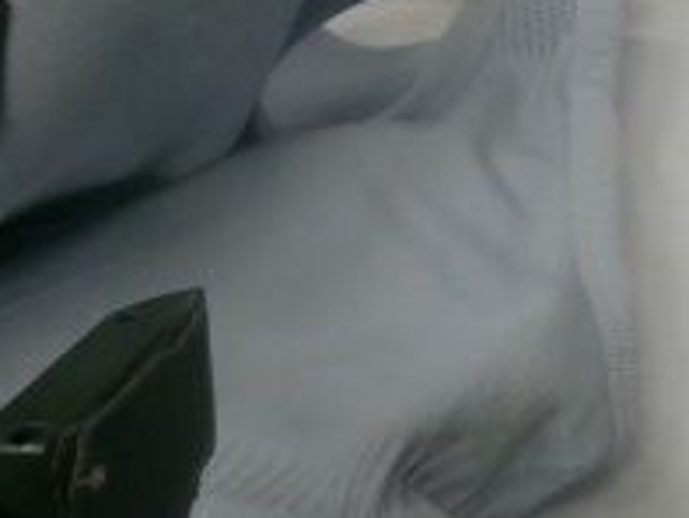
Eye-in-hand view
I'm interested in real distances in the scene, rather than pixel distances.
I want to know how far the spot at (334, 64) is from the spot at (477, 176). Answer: 0.091 meters
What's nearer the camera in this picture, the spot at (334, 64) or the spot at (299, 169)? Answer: the spot at (299, 169)
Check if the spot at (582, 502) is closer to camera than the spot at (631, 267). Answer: yes
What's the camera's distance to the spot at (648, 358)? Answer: 0.185 meters
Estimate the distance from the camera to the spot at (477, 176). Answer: 0.209 meters
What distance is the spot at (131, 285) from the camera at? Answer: 0.215 meters
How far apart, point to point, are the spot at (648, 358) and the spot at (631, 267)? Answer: 0.031 meters
